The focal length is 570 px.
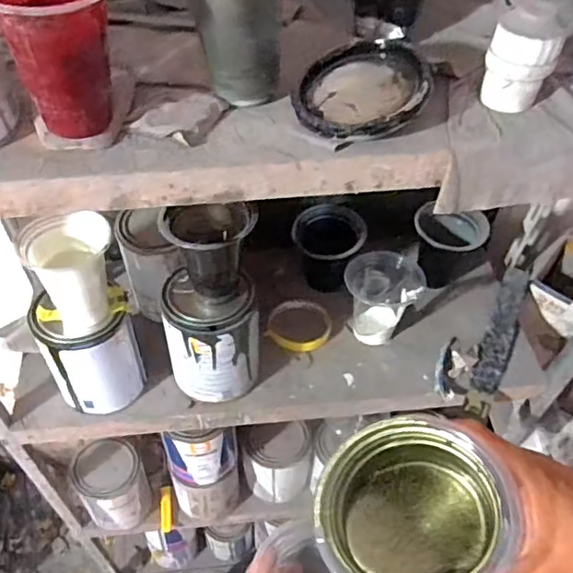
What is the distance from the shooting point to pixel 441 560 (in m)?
0.265

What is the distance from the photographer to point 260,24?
43.6 cm

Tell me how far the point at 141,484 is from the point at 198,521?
0.138 m

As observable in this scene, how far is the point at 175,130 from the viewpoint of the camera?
0.438 metres

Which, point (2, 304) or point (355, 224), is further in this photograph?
point (2, 304)

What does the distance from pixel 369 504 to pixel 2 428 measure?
519mm

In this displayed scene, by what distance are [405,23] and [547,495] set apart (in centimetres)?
40.2

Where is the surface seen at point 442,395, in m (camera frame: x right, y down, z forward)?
(0.185, 0.136, 0.685)

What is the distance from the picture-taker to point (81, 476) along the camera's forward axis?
838 millimetres

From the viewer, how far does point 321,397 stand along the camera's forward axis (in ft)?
2.280

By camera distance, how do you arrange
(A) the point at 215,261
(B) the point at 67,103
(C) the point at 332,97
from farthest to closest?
1. (A) the point at 215,261
2. (C) the point at 332,97
3. (B) the point at 67,103

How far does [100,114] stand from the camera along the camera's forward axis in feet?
1.396

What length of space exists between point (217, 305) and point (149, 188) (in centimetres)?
20.9

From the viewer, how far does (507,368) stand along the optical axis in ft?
2.396

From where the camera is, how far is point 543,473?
260mm

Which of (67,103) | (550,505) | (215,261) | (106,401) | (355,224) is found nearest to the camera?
(550,505)

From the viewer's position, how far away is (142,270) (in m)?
0.697

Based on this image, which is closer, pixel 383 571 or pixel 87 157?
pixel 383 571

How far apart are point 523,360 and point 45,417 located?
1.968ft

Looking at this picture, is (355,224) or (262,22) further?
(355,224)

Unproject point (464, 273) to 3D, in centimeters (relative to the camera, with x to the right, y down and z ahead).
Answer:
(25.3, -1.0, 85.7)

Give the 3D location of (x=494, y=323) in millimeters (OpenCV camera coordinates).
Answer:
(268, 56, 768)

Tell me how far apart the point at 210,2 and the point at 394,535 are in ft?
1.168
